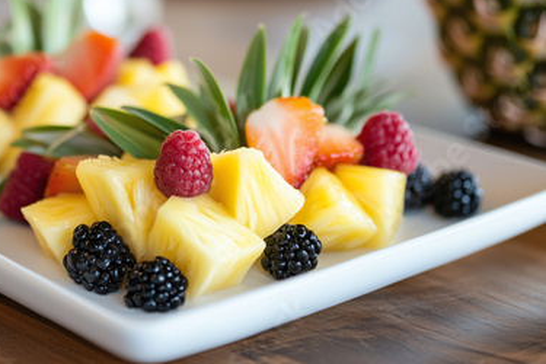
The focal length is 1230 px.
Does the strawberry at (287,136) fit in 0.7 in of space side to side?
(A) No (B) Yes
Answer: (A)
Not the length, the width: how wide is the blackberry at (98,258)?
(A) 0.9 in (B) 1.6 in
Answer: (A)
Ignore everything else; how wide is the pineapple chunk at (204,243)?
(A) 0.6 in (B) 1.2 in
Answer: (B)
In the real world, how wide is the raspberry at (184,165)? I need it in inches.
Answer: 0.8 in
